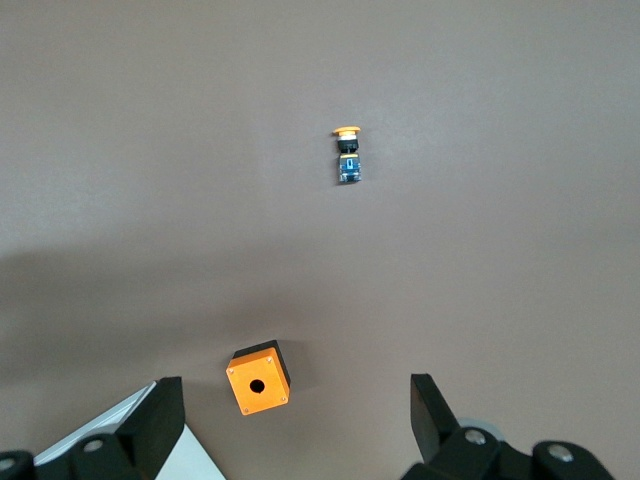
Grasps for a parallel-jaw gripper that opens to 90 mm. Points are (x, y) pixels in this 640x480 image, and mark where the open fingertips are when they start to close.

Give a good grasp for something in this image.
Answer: [[331, 155], [364, 155]]

